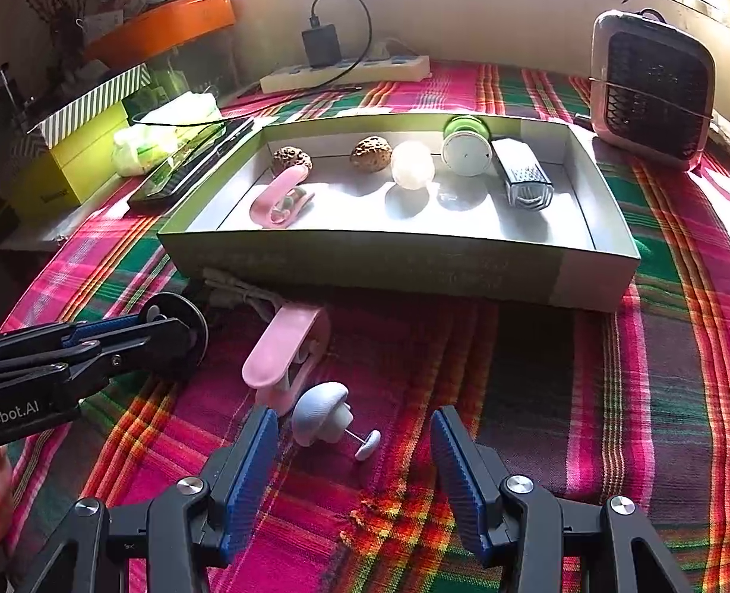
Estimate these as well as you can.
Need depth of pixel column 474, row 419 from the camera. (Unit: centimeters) 12.7 centimeters
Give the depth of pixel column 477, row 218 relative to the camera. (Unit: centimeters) 20.3 centimeters
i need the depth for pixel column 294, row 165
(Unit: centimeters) 24.0 centimeters
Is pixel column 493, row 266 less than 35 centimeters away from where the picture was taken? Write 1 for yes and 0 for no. 1
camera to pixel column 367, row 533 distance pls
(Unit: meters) 0.104 meters
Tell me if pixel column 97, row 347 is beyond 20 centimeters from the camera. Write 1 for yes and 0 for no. 0
